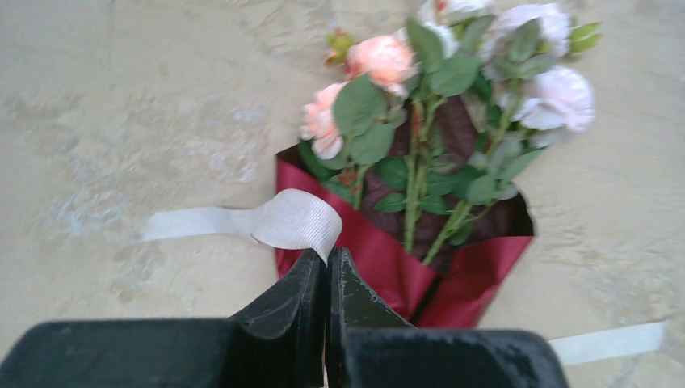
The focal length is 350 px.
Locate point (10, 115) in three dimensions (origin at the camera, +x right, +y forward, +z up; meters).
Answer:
(-0.327, 0.336, 0.077)

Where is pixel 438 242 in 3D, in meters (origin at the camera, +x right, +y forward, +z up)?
(0.082, 0.312, -0.043)

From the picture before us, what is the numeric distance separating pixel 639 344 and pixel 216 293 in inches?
15.97

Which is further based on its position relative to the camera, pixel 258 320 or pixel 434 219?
pixel 434 219

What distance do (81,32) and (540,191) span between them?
1.596 feet

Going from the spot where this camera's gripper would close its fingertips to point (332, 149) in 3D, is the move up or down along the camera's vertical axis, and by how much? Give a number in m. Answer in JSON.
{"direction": "up", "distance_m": 0.064}

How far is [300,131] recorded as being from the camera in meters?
0.343

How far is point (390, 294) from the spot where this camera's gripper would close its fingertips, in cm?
13.6

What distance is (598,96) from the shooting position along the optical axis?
0.357 meters

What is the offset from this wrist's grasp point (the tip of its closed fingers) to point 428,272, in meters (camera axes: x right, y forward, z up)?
(0.064, 0.094, -0.029)

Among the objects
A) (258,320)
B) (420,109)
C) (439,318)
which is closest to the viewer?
(258,320)

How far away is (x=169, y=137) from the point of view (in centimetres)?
33.8

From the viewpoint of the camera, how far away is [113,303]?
0.320 meters

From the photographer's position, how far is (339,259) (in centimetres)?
12.0

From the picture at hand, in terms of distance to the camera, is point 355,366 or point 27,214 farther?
point 27,214

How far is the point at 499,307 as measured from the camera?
330 mm

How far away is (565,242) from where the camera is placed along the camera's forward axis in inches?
13.35

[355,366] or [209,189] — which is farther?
[209,189]

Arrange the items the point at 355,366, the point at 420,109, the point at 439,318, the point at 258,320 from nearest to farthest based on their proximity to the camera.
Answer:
the point at 355,366
the point at 258,320
the point at 439,318
the point at 420,109

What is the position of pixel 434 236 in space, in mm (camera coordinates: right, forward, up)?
(82, 329, -39)

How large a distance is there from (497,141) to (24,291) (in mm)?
458

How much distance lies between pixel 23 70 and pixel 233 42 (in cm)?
20.7

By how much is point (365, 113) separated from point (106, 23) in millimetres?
288

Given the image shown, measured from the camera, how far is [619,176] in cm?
34.8

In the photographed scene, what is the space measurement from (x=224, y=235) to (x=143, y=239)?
7.6 cm

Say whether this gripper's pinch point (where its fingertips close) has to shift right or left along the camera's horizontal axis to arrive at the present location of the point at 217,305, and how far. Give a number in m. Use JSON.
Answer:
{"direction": "left", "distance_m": 0.113}

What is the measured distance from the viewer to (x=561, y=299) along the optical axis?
13.11 inches
